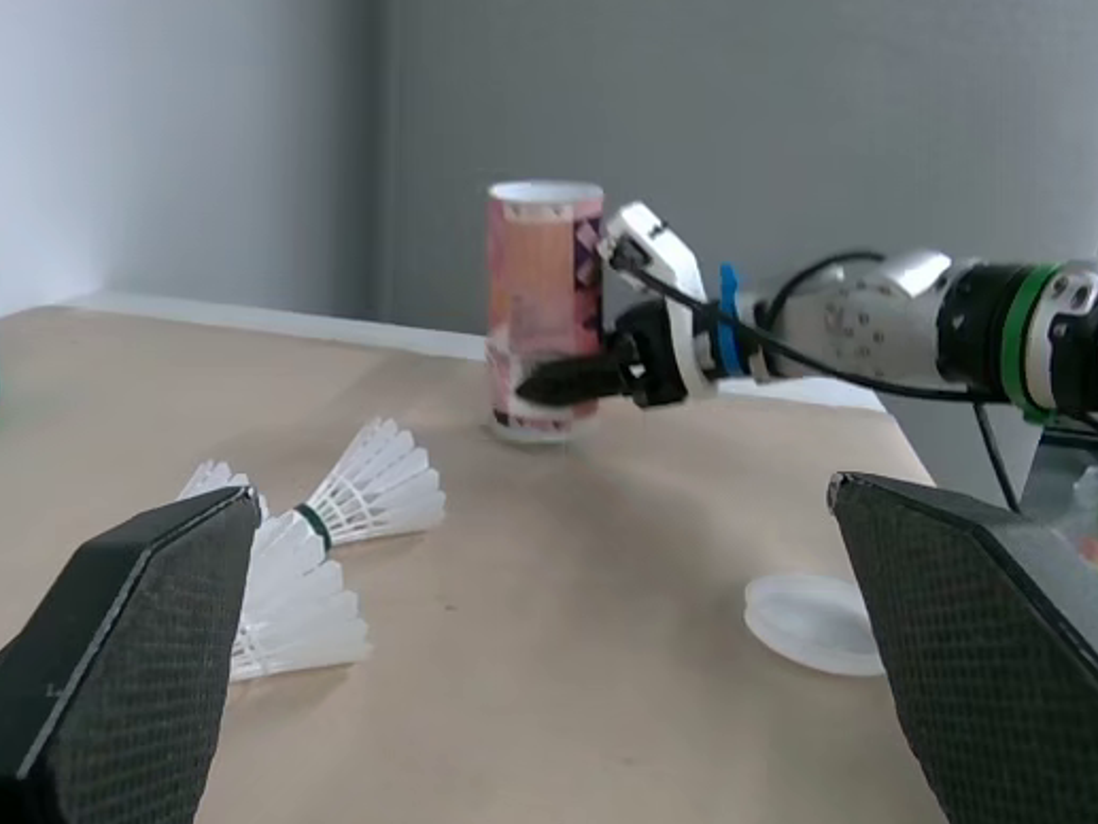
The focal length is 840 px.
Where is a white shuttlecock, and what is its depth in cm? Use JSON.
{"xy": [381, 491], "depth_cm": 39.8}
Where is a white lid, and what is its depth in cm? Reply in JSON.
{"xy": [805, 619], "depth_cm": 33.8}
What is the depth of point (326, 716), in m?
0.28
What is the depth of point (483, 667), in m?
0.30
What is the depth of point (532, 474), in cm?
46.4
